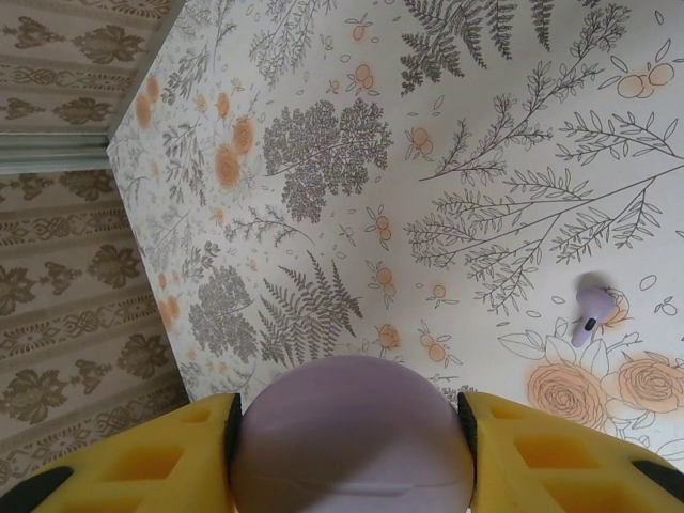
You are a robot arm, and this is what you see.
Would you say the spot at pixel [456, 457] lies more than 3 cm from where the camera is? Yes
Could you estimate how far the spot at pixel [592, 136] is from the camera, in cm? 18.8 cm
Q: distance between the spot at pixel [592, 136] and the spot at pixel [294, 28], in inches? 8.5 in
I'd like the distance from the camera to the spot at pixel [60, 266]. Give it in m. 0.580 m
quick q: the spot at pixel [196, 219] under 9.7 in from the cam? No
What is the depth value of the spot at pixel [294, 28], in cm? 29.8 cm
